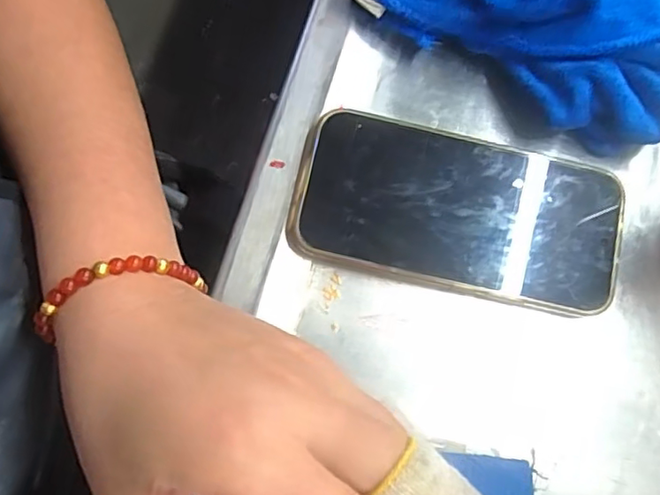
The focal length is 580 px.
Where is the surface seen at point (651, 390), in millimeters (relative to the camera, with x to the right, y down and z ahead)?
(159, 70, 284)

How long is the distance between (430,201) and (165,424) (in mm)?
170

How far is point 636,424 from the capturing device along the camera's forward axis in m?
0.279

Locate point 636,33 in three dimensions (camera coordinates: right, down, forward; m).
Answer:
(0.142, -0.099, 0.266)

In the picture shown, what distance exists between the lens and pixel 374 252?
0.278 m

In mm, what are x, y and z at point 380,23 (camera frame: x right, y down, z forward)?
(27, -120, 308)

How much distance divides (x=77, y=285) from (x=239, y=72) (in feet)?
3.032

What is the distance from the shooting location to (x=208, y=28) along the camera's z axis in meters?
1.077

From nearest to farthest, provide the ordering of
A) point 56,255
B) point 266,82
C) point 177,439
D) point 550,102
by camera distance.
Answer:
point 177,439 → point 56,255 → point 550,102 → point 266,82

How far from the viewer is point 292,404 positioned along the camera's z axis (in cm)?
17.3

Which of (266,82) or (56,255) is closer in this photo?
(56,255)

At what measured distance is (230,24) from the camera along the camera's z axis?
42.68 inches

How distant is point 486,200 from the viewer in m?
0.285

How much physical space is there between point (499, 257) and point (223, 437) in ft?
0.561

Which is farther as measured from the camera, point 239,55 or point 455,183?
point 239,55

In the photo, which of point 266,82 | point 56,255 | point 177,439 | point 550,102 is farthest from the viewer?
point 266,82

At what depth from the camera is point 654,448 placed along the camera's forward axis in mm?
277

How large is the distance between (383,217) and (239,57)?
2.899 ft

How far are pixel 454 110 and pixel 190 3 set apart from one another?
92.1cm

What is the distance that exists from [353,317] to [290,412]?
0.118m

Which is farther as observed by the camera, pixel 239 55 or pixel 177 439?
pixel 239 55

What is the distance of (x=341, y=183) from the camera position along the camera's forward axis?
0.286 meters

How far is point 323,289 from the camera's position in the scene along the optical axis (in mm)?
285
